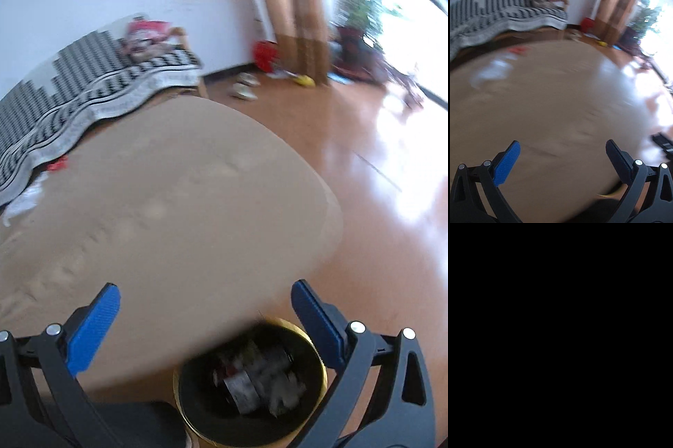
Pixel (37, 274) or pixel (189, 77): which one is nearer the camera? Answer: pixel (37, 274)
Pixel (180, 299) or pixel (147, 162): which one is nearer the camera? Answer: pixel (180, 299)
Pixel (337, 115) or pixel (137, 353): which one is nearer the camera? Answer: pixel (137, 353)
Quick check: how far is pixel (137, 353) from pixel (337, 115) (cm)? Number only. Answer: 147.3
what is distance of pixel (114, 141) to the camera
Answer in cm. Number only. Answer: 35.1
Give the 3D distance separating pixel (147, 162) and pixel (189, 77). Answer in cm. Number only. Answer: 98.0
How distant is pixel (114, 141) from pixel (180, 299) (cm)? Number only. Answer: 34.3
